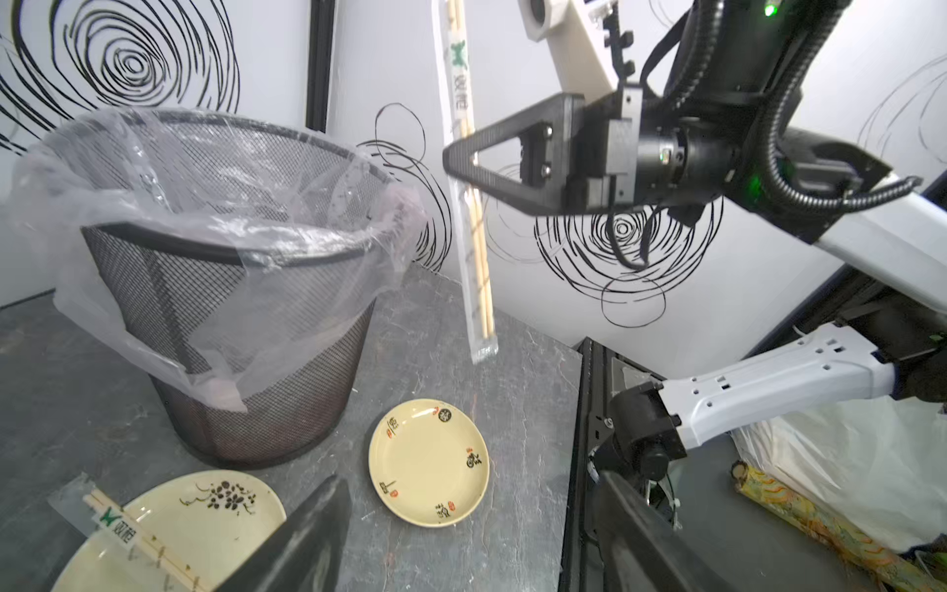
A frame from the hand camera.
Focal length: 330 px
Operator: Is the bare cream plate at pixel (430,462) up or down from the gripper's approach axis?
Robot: down
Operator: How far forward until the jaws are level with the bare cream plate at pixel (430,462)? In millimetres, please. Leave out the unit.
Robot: 222
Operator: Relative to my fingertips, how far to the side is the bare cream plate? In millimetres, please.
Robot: 50 left
